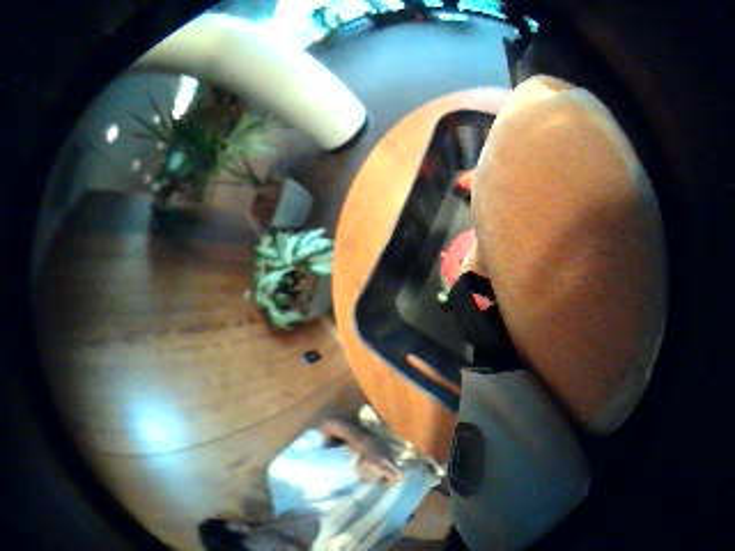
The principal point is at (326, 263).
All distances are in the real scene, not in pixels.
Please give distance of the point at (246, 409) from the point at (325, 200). 1.484 meters
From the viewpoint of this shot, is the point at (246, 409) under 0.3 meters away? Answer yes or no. no
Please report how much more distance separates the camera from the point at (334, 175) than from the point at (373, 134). 0.245 meters
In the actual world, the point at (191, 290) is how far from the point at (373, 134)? 1.700 meters
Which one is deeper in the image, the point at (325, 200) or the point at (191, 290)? the point at (325, 200)
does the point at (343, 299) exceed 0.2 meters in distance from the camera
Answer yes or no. yes
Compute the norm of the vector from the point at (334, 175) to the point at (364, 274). 1.279 meters
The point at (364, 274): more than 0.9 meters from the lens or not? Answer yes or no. no
